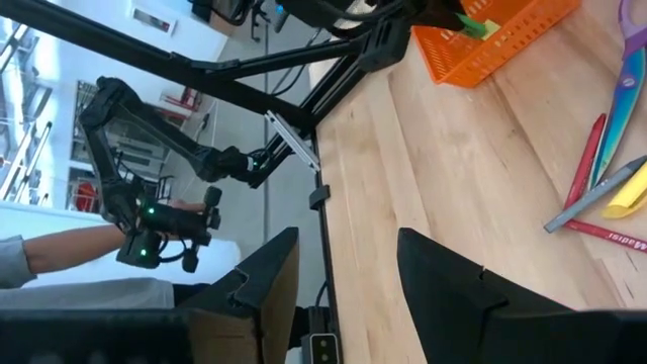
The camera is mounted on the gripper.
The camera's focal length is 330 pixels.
Sweeping your eyes across from the left edge, would the grey crayon at x=623, y=175 be seen after or before the midpoint? after
Someone facing the camera is told to glance toward the purple scissors at x=630, y=84. With 12 o'clock straight ahead, should they glance nearer 9 o'clock or 3 o'clock? 9 o'clock
Coming at the grey crayon at x=623, y=175 from the side nearest the gripper: is that from the left or right in the image? left
If you push the purple scissors at x=630, y=84 sideways from its right side, as seen from the camera, does it move away from the gripper or toward the gripper? toward the gripper
